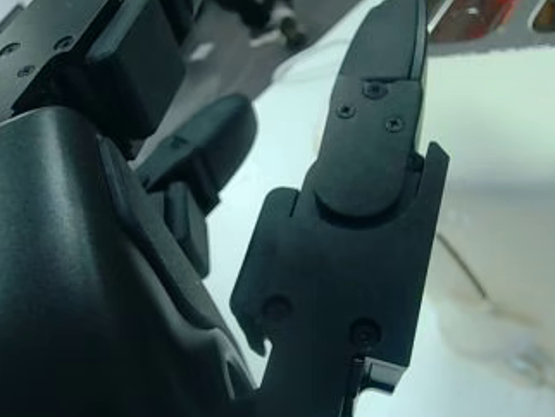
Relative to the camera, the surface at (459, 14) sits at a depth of 199 mm.
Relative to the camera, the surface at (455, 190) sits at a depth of 139 mm.
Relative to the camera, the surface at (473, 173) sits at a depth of 133 mm.
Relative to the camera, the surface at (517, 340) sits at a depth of 183 mm.
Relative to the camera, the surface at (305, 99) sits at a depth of 520 mm.
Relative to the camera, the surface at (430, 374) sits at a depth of 269 mm.
